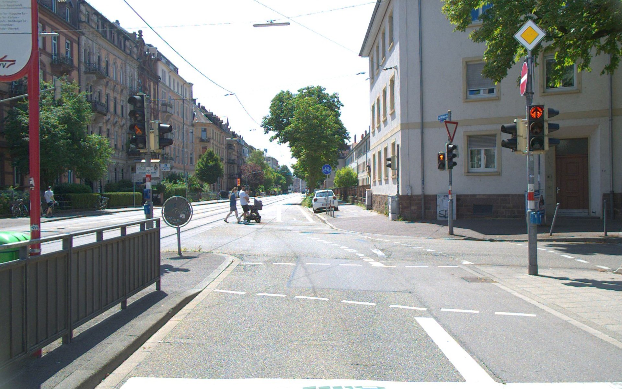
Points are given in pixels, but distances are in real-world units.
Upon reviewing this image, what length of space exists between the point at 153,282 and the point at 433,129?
17.7 meters

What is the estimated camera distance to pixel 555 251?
12.7 m

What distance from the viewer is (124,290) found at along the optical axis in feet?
20.1

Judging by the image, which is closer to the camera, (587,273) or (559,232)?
(587,273)

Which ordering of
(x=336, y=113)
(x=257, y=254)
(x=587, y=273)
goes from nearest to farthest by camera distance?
(x=587, y=273)
(x=257, y=254)
(x=336, y=113)

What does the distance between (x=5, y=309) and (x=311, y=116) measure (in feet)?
161

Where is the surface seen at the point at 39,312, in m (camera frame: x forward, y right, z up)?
(4.23, -2.24, -0.93)

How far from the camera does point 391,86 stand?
2595cm

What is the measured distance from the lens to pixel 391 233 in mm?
19263

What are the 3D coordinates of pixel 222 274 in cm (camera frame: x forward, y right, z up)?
(966, -174, -147)

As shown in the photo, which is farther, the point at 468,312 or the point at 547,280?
the point at 547,280

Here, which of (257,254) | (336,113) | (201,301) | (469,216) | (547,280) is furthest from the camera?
(336,113)

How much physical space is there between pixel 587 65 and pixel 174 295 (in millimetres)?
15799

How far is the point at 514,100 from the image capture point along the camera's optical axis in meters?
21.6

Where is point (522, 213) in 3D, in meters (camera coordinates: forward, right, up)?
(21.52, 8.48, -0.88)

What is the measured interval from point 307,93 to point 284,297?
56.6 m

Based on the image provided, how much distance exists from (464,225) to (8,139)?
107 feet

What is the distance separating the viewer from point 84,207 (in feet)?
129

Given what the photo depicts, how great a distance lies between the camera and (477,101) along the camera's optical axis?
22188 mm

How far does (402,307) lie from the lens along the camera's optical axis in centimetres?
715

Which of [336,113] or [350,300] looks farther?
[336,113]

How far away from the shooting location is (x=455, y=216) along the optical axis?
2222 centimetres

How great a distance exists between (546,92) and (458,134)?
374 cm
